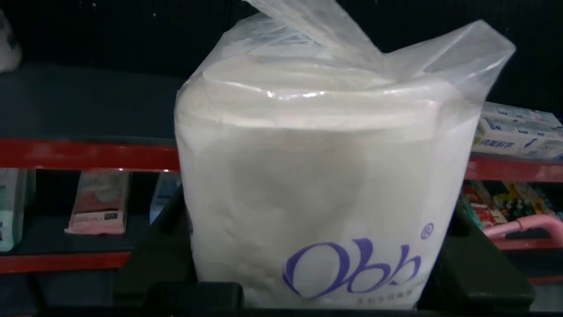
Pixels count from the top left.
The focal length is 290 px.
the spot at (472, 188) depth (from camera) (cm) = 100
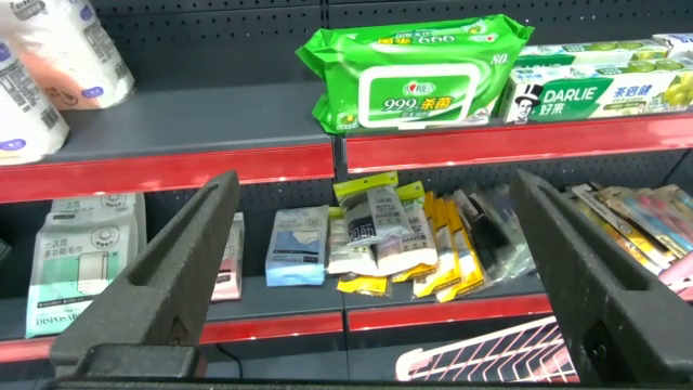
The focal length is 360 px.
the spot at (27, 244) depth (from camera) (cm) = 83
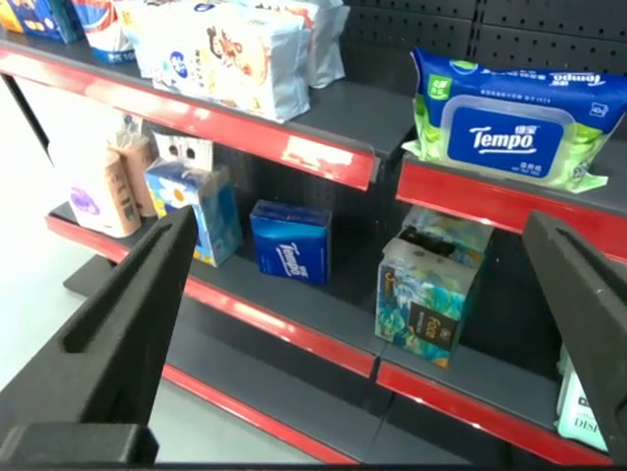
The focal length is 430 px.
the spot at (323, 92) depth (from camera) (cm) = 59
